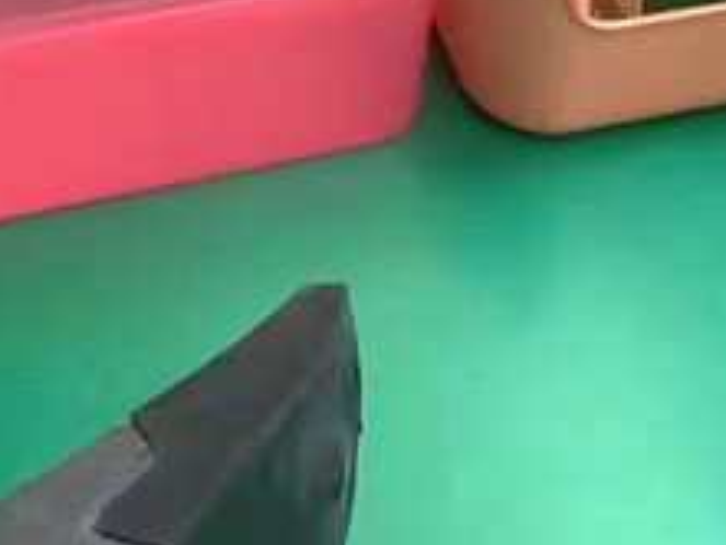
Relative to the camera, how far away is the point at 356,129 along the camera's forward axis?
339 mm

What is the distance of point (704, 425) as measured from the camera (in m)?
0.268

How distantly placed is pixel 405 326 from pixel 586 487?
0.068 meters

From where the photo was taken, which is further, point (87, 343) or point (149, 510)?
point (87, 343)

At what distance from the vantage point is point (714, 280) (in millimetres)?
300

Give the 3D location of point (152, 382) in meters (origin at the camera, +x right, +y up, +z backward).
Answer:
(-0.054, -0.028, -0.293)

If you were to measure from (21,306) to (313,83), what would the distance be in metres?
0.105

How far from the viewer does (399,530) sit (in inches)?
10.12

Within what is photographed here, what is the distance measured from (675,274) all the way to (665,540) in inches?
3.30

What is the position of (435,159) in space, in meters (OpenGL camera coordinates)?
(0.024, 0.037, -0.344)

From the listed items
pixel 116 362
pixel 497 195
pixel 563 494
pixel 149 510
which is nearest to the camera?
pixel 149 510

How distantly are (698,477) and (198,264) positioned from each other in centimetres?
15.3

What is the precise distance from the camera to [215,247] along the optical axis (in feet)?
1.064

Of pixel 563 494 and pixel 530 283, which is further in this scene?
pixel 530 283

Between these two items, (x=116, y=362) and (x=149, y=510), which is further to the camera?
(x=116, y=362)

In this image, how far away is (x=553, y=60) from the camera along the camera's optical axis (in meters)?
0.311

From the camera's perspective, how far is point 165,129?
1.057 feet

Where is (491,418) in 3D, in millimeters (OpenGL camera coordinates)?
(33, -37, -275)

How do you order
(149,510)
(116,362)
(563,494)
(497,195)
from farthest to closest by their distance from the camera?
(497,195)
(116,362)
(563,494)
(149,510)

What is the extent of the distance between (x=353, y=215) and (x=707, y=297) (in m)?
0.109

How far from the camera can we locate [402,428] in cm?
27.6

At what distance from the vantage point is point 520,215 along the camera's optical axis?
0.324 metres

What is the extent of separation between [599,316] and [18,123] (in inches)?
6.78
